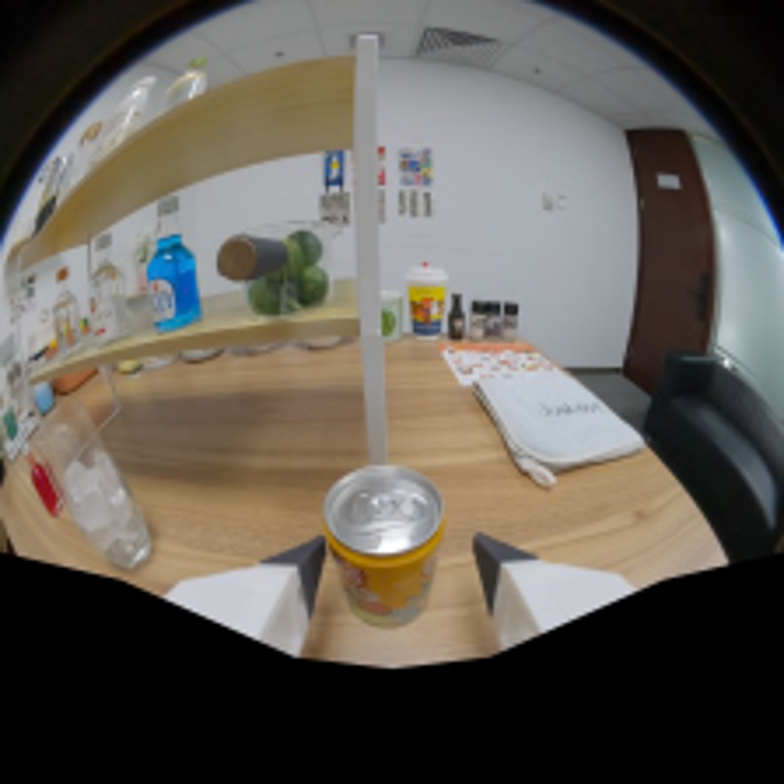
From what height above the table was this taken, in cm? 19.6 cm
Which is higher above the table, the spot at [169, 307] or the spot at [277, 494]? the spot at [169, 307]
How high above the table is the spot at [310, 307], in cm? 16.1 cm
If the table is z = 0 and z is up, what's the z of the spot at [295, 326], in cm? 15.6 cm
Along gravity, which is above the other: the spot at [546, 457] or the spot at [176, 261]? the spot at [176, 261]
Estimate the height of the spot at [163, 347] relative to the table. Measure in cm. 15.3 cm
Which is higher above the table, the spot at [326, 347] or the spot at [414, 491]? the spot at [414, 491]
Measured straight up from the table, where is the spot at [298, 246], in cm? 19.9 cm
